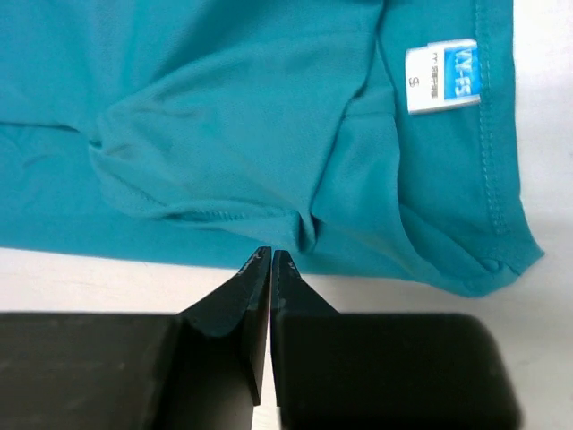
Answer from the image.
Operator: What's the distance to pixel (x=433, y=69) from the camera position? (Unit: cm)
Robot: 14.4 cm from the camera.
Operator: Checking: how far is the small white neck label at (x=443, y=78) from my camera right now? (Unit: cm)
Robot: 14.3 cm or so.
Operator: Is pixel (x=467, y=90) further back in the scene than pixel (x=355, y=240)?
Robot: no
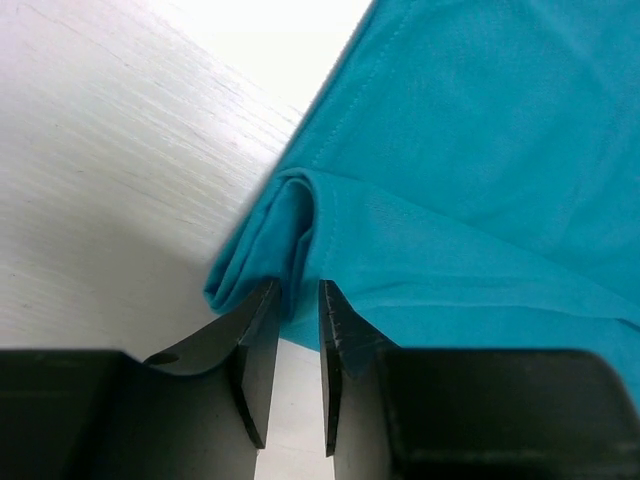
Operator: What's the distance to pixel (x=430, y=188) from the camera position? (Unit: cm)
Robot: 17.1 cm from the camera.
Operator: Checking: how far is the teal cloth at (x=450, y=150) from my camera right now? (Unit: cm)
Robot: 16.8 cm or so.
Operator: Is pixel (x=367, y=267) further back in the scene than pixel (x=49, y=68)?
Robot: yes
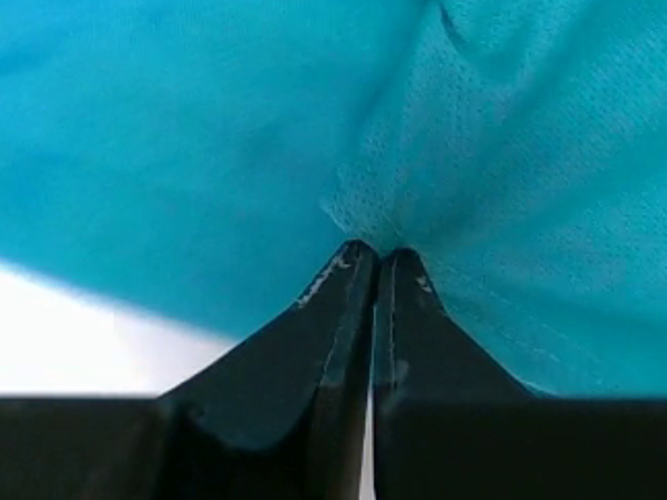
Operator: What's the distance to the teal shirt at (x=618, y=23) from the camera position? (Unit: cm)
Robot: 14.3 cm from the camera.
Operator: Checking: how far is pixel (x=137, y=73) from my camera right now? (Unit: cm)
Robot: 17.4 cm or so.
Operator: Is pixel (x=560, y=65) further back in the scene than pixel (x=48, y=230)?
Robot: no
